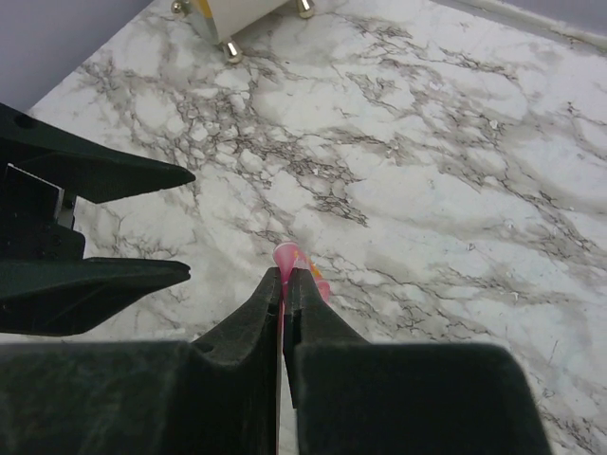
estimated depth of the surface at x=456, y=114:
428 mm
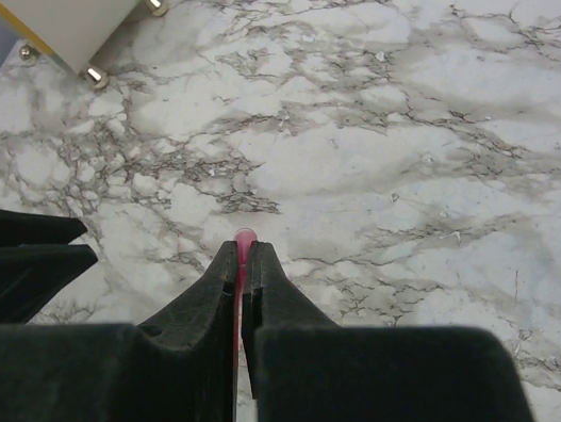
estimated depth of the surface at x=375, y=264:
347 mm
